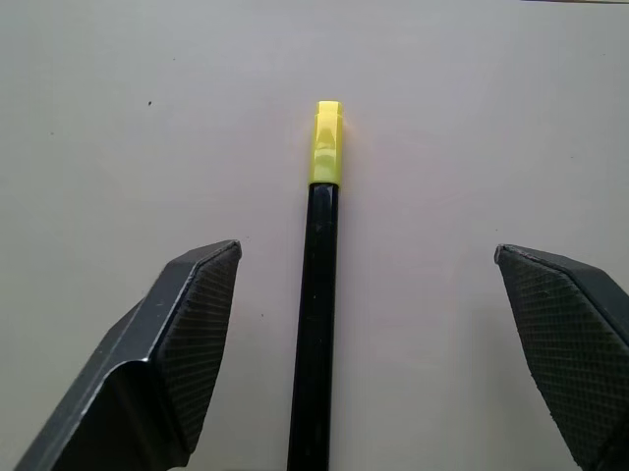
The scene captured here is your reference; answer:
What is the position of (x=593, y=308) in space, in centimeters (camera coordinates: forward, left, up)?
(6.5, -4.8, -1.2)

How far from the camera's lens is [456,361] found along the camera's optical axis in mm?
108

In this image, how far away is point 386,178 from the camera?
0.131m

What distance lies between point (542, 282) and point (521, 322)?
0.58 inches

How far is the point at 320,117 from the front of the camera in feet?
0.428

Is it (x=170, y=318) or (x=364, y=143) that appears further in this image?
(x=364, y=143)

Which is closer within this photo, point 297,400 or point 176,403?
point 176,403

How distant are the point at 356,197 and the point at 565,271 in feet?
0.224

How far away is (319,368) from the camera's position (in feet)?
0.323

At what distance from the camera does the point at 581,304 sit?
0.067 metres

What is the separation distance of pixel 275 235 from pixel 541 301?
74mm

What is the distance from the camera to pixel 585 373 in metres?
0.066

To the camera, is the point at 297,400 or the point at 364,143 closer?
the point at 297,400

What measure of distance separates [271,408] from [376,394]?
2.9 centimetres

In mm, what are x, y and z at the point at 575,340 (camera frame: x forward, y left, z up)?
(68, -47, -19)

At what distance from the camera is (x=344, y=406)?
107 mm

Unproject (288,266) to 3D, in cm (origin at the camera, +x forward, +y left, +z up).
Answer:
(12.0, 0.7, -1.0)

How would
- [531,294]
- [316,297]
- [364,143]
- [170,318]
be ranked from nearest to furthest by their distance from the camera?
1. [170,318]
2. [531,294]
3. [316,297]
4. [364,143]

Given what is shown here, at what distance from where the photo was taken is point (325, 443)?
3.78 inches

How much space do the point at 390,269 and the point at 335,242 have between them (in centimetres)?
2.0

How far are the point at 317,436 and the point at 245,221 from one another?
0.216 feet

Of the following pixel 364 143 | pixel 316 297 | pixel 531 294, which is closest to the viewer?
pixel 531 294

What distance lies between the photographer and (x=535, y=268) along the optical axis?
8.3 centimetres
